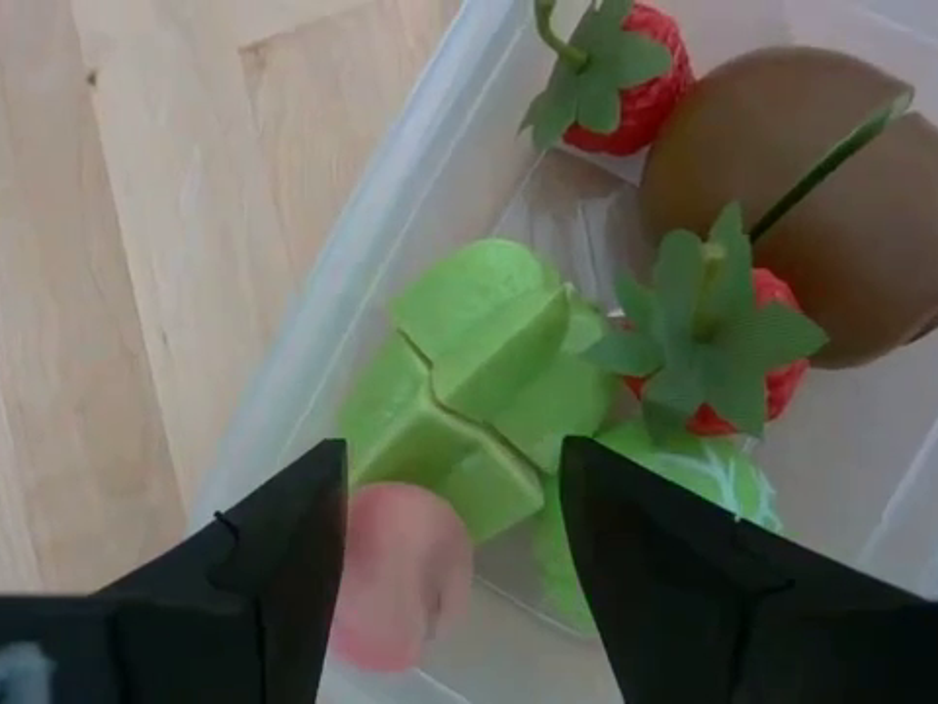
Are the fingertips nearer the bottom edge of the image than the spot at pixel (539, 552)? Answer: Nope.
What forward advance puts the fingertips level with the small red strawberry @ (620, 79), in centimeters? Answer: Around 4.8 cm.
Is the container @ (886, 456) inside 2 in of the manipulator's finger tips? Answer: Nope.
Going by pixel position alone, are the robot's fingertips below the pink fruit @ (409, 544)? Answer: Nope.
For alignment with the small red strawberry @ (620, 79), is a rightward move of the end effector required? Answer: Yep.
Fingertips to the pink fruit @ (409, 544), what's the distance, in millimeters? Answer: Around 17 mm.
